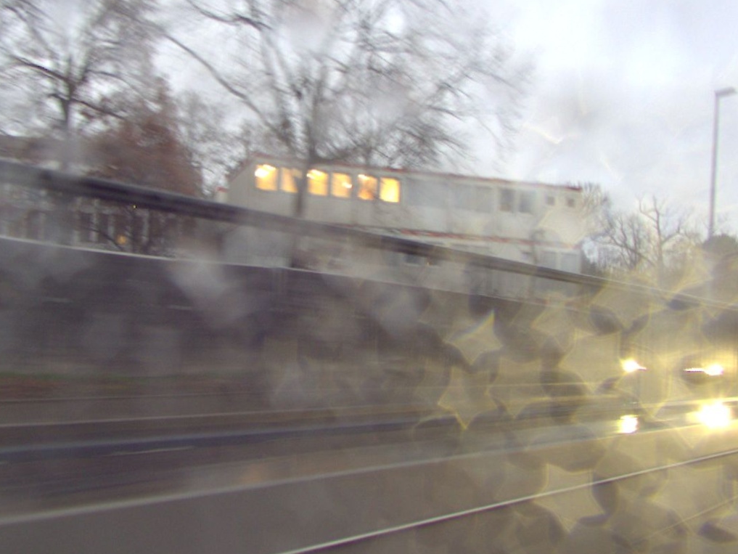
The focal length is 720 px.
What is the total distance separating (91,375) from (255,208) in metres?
21.6

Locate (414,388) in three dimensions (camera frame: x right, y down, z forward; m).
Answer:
(0.90, 2.19, 15.01)

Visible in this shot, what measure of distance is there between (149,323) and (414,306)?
759cm

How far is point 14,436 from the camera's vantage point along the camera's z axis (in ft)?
22.4

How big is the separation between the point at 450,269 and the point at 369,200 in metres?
5.11

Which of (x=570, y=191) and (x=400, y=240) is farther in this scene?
(x=570, y=191)

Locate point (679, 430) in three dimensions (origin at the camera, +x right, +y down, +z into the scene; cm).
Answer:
(230, 113, 594)

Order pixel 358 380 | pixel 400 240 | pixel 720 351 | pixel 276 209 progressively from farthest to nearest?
pixel 400 240
pixel 276 209
pixel 358 380
pixel 720 351

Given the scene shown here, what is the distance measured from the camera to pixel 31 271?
1046 cm

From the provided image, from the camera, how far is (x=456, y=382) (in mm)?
16823

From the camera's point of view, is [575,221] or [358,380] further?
[575,221]

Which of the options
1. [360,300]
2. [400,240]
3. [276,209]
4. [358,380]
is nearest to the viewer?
[358,380]

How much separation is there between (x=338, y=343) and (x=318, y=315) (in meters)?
0.84

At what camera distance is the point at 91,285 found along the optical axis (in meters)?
11.2

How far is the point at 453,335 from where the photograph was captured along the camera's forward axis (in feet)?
63.4

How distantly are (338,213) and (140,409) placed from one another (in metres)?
25.5

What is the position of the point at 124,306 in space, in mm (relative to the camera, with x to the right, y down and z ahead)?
(-4124, 476, 11736)

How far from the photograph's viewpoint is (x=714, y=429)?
6434 mm

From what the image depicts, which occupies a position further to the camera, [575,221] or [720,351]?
[575,221]

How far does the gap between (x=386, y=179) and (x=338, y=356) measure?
22049 millimetres

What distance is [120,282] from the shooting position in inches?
463

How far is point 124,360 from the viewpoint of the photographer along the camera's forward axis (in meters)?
11.7

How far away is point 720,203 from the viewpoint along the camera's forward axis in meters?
29.2
